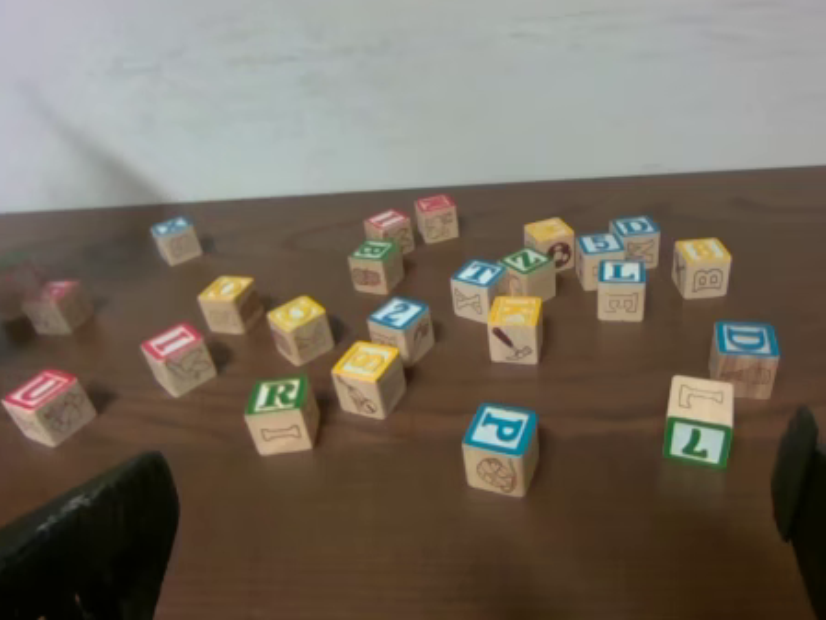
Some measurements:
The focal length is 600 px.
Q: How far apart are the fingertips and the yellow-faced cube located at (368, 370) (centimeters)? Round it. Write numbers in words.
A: twenty-four centimetres
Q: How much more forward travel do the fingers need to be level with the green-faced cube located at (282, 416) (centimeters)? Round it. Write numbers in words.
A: nineteen centimetres
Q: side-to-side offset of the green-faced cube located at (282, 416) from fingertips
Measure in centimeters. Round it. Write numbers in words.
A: left: ten centimetres
